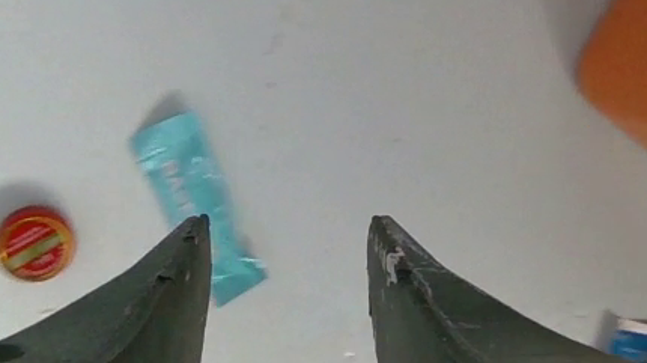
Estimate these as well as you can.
Query: left/right distance from the fingertips to the teal packet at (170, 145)
In inches, please. Answer in JSON. Use signs: + is right.
Result: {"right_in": -1.7}
Query: Forward distance along the tool axis, fingertips to the teal packet, in inches? Answer in JSON.
Result: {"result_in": 2.7}
